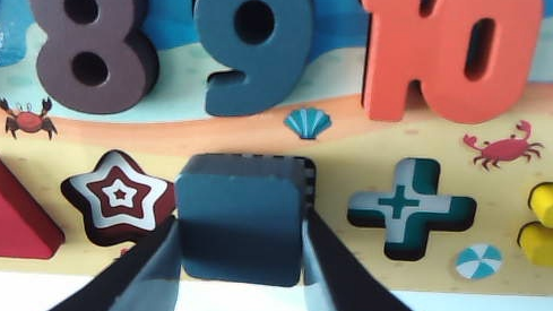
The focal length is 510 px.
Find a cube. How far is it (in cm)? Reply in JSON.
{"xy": [243, 221], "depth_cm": 12.0}
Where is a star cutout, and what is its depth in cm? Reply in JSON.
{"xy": [119, 195], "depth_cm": 15.4}
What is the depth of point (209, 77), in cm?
13.0
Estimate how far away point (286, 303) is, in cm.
17.2
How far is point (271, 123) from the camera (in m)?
0.136
